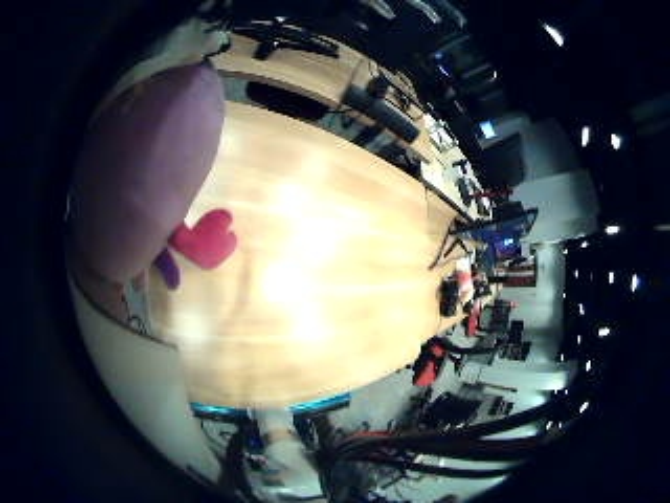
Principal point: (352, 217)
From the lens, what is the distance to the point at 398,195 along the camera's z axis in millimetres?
534

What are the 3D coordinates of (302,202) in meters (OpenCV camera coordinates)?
(-0.109, -0.065, 0.348)

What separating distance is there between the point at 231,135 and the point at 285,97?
0.530 meters

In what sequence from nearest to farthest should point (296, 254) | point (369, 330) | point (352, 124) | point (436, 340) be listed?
point (296, 254) < point (369, 330) < point (436, 340) < point (352, 124)

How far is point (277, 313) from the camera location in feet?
0.931

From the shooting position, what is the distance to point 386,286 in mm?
447

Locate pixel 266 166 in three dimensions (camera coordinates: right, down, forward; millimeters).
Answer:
(-186, -144, 312)

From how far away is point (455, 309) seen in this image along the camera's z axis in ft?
2.175

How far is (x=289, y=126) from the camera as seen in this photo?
35.0cm

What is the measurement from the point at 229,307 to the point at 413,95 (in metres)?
1.196

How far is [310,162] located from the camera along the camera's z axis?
0.372m

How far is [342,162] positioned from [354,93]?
20.4 centimetres

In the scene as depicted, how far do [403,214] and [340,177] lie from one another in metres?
0.259

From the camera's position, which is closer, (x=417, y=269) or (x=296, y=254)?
(x=296, y=254)

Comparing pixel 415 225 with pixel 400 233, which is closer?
pixel 400 233

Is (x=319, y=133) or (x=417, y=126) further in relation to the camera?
(x=417, y=126)

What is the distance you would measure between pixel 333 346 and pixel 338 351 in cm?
2.0

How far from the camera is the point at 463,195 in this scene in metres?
1.031

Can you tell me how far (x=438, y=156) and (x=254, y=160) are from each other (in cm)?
107.0

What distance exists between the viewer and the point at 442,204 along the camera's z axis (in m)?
0.827

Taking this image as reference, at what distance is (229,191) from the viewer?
0.867ft

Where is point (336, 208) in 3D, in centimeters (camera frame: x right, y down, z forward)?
(-3.5, -5.6, 39.2)

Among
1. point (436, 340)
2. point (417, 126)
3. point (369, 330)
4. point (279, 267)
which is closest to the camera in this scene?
point (279, 267)
